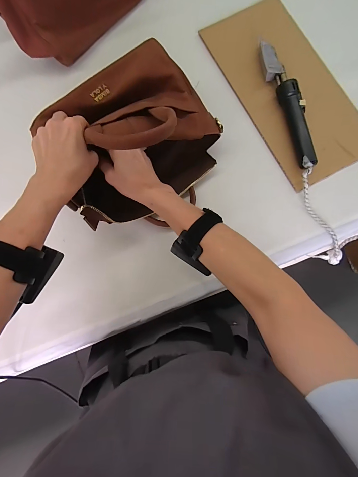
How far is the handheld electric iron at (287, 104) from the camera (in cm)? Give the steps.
Edges: (265, 42), (314, 166)
Actual size across the view ≈ 25.2 cm
Apparent size = sqrt((314 - 265)^2 + (166 - 42)^2) = 133 px
Focal length ≈ 240 px
Depth = focal length * actual size / apparent size = 240 * 25.2 / 133 = 45.5 cm
